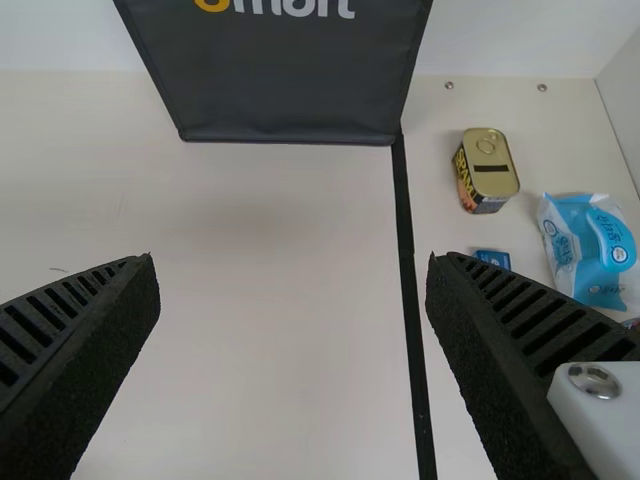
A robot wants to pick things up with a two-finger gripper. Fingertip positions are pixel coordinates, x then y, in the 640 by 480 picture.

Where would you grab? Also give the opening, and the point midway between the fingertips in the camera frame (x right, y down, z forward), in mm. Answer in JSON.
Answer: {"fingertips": [[449, 177], [514, 202]], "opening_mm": 84, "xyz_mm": [202, -62, 492]}

